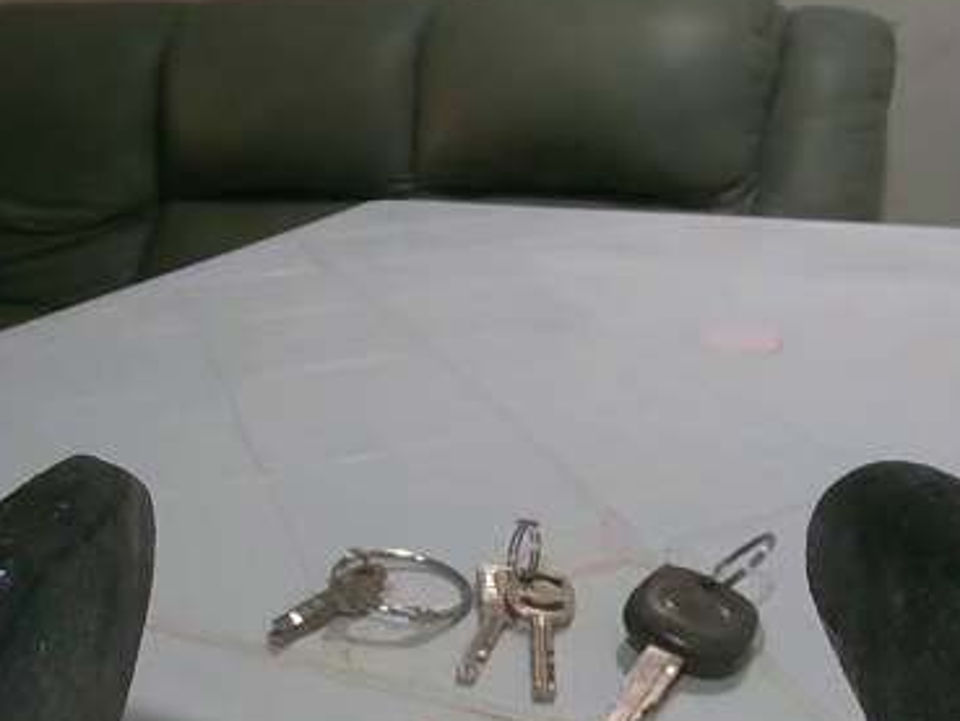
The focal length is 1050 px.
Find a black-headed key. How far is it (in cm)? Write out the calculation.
Location: (688, 620)
Endpoints: (635, 589), (701, 679)
Apparent span = sqrt((701 - 635)^2 + (679 - 589)^2) = 112 px
True span: about 2.9 cm
Depth = focal length * true span / apparent span = 1050 * 2.9 / 112 = 27.2 cm
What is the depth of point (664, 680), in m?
0.262
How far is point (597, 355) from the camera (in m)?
0.531
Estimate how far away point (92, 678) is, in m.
0.085
